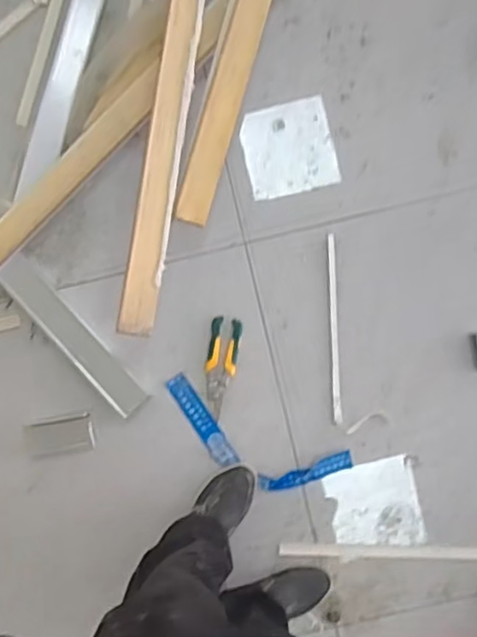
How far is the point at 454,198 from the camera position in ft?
3.781

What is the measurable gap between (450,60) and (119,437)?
83.3 cm

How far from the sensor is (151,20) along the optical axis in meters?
1.134

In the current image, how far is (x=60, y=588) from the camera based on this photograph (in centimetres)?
106.6

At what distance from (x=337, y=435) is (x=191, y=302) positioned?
0.348 meters

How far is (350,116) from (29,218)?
0.575m

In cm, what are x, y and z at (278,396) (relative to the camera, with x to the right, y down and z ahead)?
(7.0, 14.0, 113.7)

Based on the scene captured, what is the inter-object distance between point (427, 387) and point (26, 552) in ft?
2.497

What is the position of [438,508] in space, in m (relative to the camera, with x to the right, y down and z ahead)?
(0.348, 0.332, 1.119)

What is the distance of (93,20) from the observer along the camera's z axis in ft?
3.715

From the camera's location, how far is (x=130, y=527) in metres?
1.102

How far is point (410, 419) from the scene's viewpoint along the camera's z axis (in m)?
1.138

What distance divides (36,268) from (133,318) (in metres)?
0.221

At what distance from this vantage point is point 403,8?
1.145 metres

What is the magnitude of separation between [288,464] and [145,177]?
0.542 meters

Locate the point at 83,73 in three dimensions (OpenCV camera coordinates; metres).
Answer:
(-0.263, -0.406, 1.129)

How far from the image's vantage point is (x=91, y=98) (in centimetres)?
112.3

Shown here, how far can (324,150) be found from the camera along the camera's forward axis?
1.166 m
